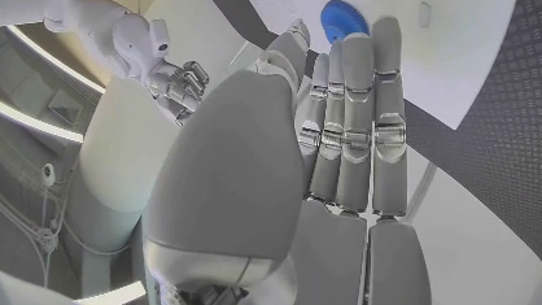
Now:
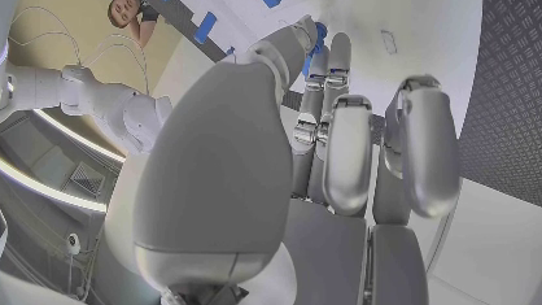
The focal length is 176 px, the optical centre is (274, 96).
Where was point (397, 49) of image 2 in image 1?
[429, 24]
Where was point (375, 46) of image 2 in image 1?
[410, 13]
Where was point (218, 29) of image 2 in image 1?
out of view
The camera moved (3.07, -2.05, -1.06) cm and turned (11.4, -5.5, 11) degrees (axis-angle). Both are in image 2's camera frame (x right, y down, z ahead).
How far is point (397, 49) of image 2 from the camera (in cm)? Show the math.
Same point in image 1: (429, 24)
Lens distortion: too large to triangulate
Depth by eye: about 10.8 cm
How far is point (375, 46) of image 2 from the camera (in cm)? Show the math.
Same point in image 1: (410, 13)
Lens distortion: too large to triangulate
Depth by eye: about 12.1 cm
